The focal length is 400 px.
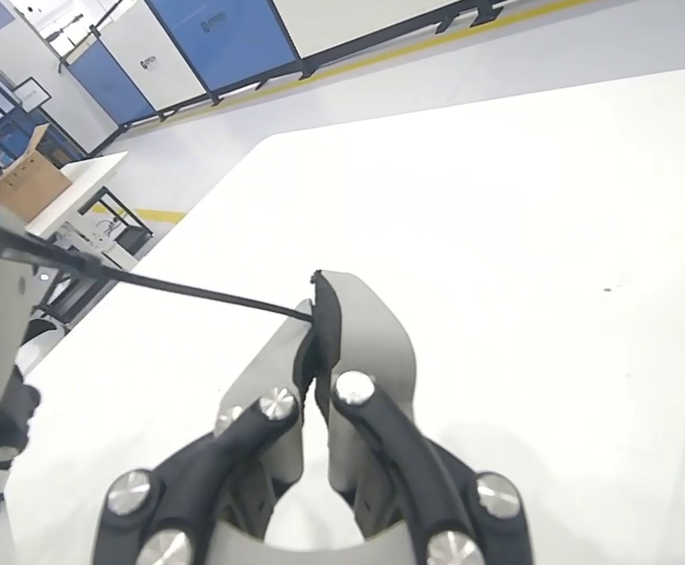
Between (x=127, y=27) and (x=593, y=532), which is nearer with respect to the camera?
(x=593, y=532)

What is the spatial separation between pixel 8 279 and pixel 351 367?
0.086m

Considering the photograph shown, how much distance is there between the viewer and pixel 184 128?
11.224 feet

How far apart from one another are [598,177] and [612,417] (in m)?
0.178

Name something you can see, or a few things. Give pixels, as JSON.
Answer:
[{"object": "thin black zip tie", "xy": [182, 291]}]

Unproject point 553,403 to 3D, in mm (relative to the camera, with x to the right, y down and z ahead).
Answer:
(109, 63, 195)

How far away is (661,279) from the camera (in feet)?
0.706

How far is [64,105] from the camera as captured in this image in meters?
3.828

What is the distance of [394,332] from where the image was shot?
3.93 inches

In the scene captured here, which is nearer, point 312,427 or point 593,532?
point 593,532

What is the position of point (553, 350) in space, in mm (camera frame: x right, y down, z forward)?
(118, 38, 213)

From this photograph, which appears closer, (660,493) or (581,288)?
(660,493)

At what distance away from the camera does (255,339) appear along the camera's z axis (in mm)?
327

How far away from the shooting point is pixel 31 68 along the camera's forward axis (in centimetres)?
349.2

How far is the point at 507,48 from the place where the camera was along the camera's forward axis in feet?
5.781

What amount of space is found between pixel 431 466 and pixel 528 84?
180.8cm

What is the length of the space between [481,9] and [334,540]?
2.519 meters

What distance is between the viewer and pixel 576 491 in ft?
0.547
